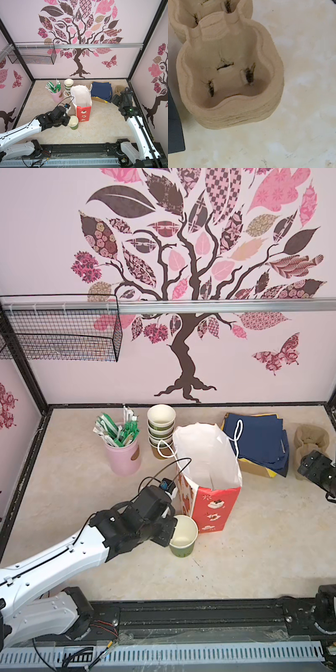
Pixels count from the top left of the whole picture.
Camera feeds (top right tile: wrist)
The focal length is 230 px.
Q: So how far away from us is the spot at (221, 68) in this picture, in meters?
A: Around 0.302 meters
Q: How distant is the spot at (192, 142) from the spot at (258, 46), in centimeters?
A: Around 14.7 centimeters
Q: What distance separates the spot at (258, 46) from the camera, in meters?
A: Around 0.266 meters
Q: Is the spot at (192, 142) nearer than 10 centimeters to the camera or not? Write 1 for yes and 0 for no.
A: 0
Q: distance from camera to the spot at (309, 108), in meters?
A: Around 0.320 meters
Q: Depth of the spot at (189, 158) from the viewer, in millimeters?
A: Around 303 millimeters
